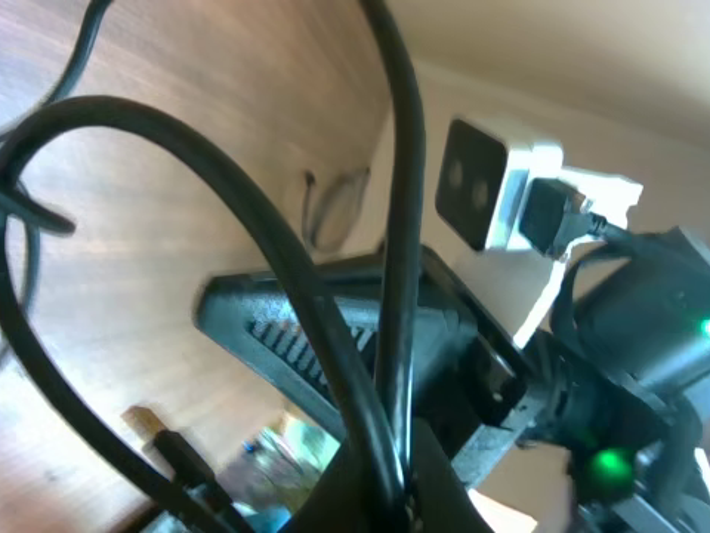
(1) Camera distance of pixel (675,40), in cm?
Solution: about 52.4 cm
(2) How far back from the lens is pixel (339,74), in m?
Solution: about 0.667 m
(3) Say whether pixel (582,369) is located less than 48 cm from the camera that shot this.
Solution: yep
